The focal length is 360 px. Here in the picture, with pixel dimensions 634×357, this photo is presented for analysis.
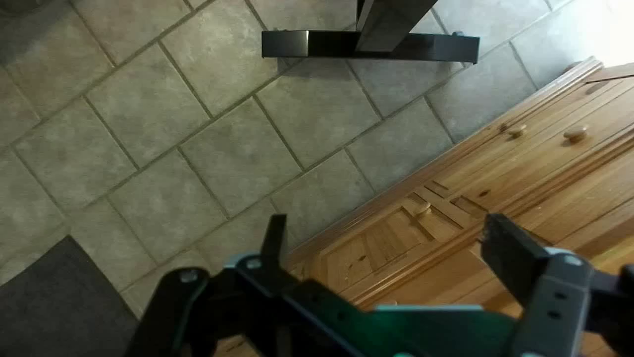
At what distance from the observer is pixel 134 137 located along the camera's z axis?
1.155 metres

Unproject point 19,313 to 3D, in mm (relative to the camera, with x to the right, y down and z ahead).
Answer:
(-1049, 463, 1276)

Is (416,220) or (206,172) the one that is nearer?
(416,220)

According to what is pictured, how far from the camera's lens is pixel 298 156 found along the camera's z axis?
114.5 centimetres

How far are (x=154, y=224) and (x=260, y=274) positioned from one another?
1.222 m

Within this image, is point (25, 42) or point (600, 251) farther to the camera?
point (25, 42)

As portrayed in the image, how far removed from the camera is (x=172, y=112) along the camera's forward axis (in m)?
1.138

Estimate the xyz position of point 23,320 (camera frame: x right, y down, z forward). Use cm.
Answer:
(-103.7, 48.7, 128.1)

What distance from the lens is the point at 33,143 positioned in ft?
3.838

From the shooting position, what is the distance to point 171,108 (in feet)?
3.729

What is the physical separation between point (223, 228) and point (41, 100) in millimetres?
694

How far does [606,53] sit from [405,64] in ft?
1.883

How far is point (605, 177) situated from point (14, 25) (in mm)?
1540

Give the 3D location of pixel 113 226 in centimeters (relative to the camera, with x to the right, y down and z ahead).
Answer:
(-68.4, 15.1, 121.3)

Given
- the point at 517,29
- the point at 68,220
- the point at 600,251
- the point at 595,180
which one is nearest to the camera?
the point at 600,251

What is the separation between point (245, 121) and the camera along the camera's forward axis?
3.720 ft

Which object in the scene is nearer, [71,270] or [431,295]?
[431,295]

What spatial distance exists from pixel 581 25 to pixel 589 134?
1.883 ft

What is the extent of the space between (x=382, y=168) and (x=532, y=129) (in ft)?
1.378

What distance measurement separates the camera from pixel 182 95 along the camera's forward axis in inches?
44.43

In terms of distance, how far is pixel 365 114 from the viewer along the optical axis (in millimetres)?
1111

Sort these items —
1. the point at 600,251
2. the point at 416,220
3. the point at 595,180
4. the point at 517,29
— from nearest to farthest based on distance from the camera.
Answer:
the point at 600,251 → the point at 595,180 → the point at 416,220 → the point at 517,29

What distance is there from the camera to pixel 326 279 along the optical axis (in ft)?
2.668
